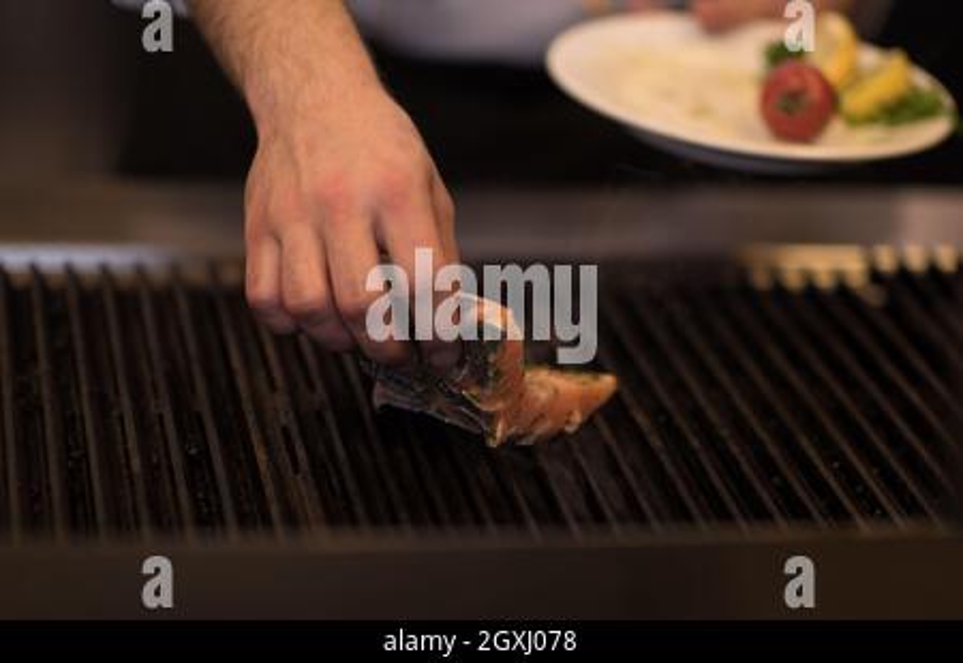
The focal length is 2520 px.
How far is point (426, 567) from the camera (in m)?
1.246
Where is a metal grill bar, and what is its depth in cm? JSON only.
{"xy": [202, 396], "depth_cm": 139.9}
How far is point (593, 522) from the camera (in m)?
1.318
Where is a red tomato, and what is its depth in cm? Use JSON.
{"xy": [797, 101], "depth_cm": 167.9}
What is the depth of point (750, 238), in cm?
160.8
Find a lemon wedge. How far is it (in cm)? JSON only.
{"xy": [835, 50], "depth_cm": 177.2}
